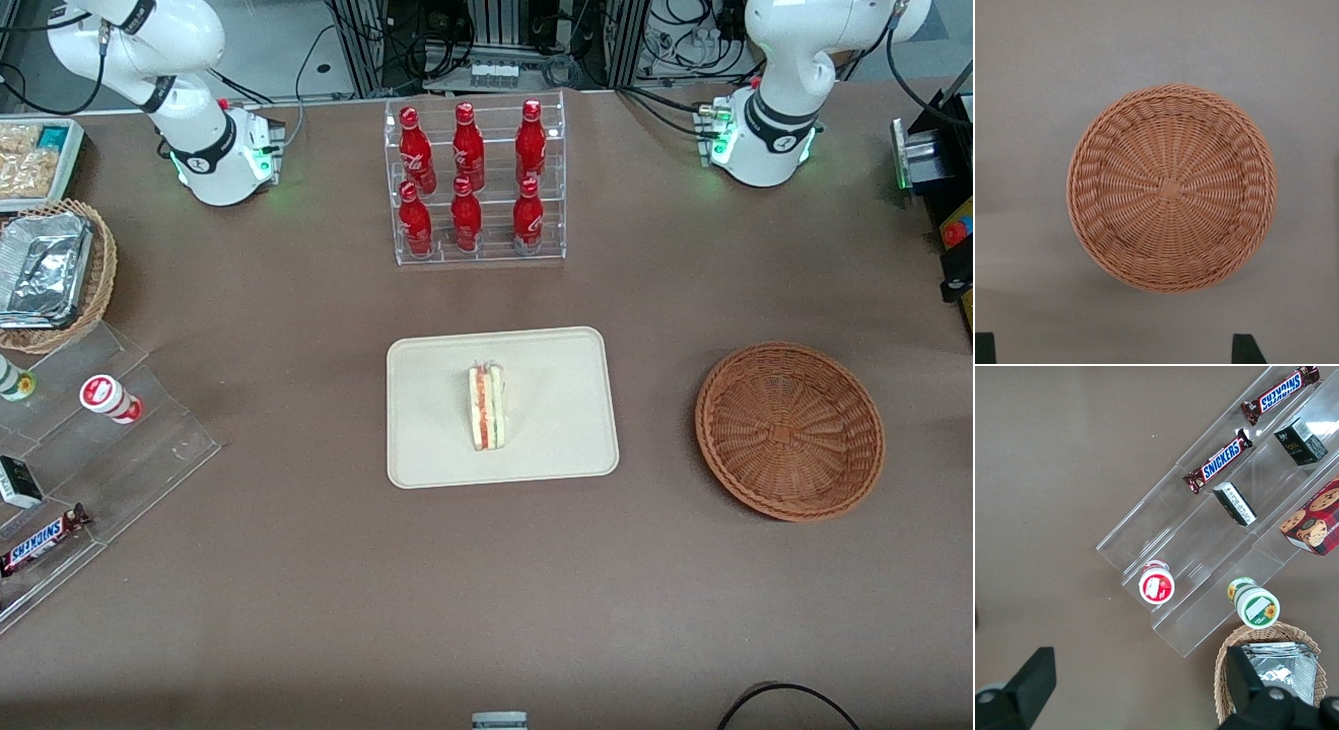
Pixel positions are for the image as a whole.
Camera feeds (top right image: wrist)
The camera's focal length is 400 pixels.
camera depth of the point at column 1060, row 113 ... 60.9 centimetres.
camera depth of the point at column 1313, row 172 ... 61.6 centimetres.
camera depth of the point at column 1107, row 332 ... 64.1 centimetres.
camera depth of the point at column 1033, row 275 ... 63.2 centimetres.
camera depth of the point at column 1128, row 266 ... 59.4 centimetres.
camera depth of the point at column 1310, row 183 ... 61.8 centimetres.
